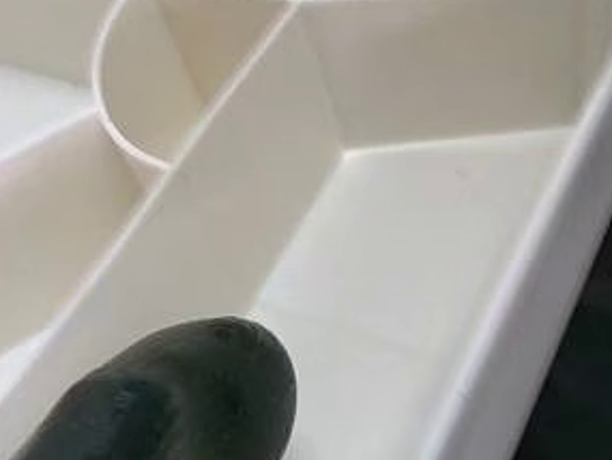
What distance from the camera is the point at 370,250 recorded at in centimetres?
17.5

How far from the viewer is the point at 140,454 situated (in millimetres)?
67

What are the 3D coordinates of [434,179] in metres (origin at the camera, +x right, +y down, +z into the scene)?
(0.027, -0.011, 0.182)

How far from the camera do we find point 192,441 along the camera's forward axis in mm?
71

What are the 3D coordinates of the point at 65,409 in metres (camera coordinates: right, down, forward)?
(-0.019, 0.015, 0.073)

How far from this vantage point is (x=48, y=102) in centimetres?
19.9

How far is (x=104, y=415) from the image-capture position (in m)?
0.07

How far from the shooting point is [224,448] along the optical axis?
0.254 feet

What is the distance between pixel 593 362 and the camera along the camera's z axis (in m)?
0.13

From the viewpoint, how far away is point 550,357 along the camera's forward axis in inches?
4.91

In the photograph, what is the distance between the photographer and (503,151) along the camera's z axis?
7.09 inches
